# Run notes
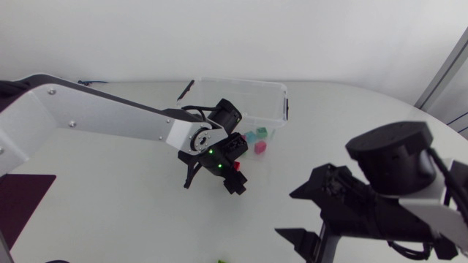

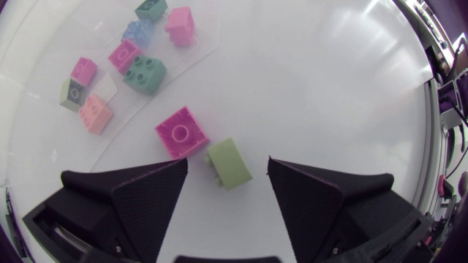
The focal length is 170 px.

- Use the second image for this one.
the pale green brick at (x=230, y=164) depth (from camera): 103 mm
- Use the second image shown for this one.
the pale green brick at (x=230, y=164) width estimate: 19 mm
